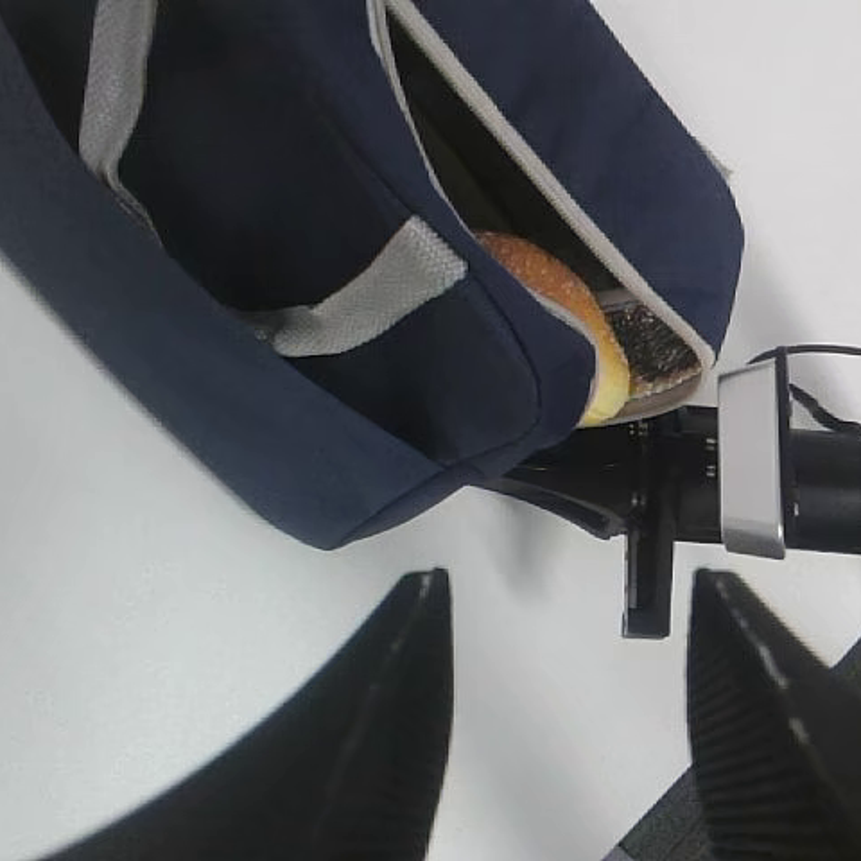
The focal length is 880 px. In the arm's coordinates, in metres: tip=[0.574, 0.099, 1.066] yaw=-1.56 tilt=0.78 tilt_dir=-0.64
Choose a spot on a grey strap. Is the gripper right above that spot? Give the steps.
Grey strap: at (108, 70)
Where the gripper would land: (185, 620)
Gap right in the image: about -0.057 m
Gap up in the image: about 0.154 m
Image right, in the arm's axes = (cos(yaw), sin(yaw)) = (cos(-1.56), sin(-1.56)) = (0.011, -1.000)
Image up, in the arm's axes = (-sin(yaw), cos(yaw)) = (1.000, 0.011)
Move = gap right * image right + gap up * image up = -0.057 * (0.011, -1.000) + 0.154 * (1.000, 0.011) = (0.153, 0.059) m
New position = tip + move = (0.574, 0.099) + (0.153, 0.059) = (0.727, 0.158) m
Length of the move = sqrt(0.153^2 + 0.059^2) = 0.164 m
Lined up (within 0.02 m)? 0.164 >= 0.02, so no
